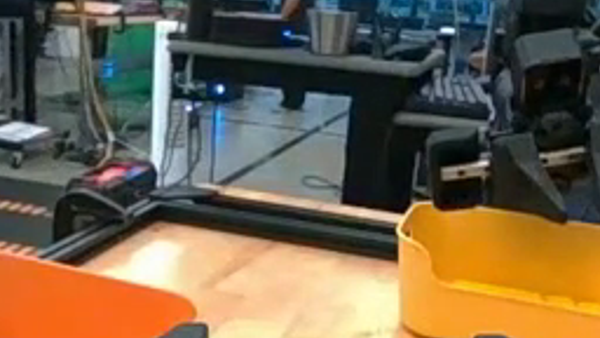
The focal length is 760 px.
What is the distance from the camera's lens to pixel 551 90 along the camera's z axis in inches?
22.49

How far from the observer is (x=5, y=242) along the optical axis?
10.051 ft

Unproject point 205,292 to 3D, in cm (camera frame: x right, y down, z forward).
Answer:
(-8.2, 10.6, 64.4)

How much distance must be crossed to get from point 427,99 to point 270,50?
292 mm

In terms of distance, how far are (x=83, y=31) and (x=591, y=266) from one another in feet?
13.932

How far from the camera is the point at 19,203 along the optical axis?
11.776 ft

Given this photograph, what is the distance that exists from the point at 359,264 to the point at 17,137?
155.84 inches

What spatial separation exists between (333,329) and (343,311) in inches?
1.61

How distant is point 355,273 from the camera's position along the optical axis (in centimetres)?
72.1

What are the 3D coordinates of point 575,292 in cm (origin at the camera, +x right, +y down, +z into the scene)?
(23.9, 10.8, 65.7)

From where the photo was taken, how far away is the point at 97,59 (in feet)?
15.548

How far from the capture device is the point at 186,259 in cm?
71.7

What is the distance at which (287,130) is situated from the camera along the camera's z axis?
16.885ft

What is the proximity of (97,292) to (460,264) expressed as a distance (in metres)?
0.364

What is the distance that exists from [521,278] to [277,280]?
0.715 feet

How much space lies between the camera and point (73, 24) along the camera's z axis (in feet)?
14.942

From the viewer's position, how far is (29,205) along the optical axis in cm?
356.5

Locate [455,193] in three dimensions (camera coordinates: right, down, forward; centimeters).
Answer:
(12.2, 2.0, 59.9)
